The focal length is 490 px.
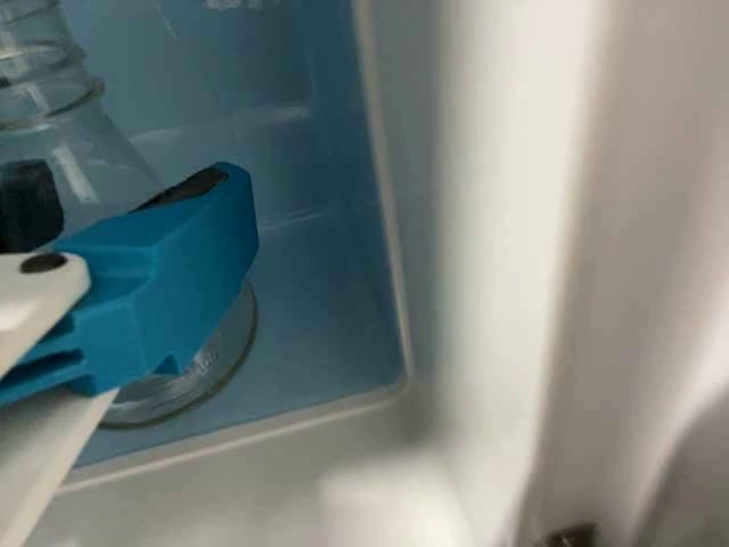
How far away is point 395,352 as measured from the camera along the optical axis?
7.27 inches

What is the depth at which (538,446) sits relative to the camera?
7.7cm

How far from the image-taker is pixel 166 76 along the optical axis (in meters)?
0.227

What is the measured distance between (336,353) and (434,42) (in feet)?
0.455

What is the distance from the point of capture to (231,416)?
0.601 ft

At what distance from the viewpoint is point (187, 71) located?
227 mm

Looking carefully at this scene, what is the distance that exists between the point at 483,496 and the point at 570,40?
0.332ft

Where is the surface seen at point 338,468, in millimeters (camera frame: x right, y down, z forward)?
(-7, 64, 163)

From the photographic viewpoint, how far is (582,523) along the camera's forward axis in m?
0.089

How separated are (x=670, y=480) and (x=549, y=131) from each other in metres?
0.051

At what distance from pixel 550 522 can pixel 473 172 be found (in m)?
0.065

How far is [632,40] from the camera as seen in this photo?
0.041m

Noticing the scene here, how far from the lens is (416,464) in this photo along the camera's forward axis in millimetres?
159

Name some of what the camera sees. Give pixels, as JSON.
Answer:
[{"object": "clear flask", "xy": [79, 136]}]

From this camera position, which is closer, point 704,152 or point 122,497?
point 704,152

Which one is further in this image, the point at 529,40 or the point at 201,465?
the point at 201,465

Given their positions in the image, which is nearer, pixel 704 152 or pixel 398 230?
pixel 704 152

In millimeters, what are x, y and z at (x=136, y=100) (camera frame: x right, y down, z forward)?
(-103, -80, 230)
